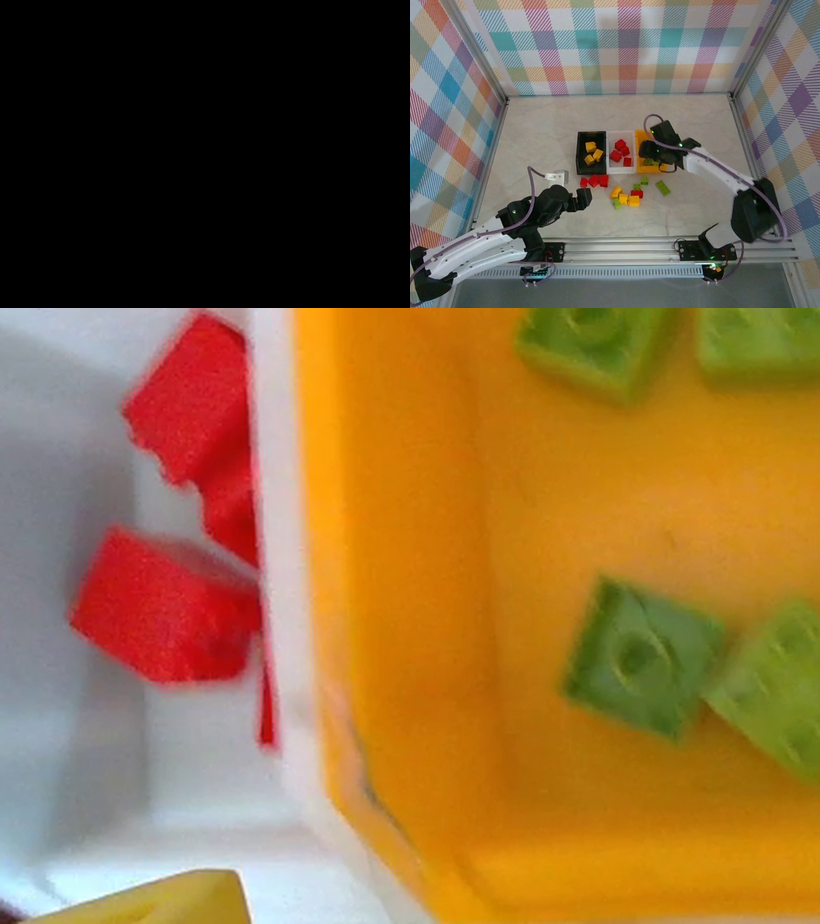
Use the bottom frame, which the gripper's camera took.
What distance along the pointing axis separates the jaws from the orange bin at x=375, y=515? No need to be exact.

9 centimeters

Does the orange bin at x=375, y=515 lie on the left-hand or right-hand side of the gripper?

left

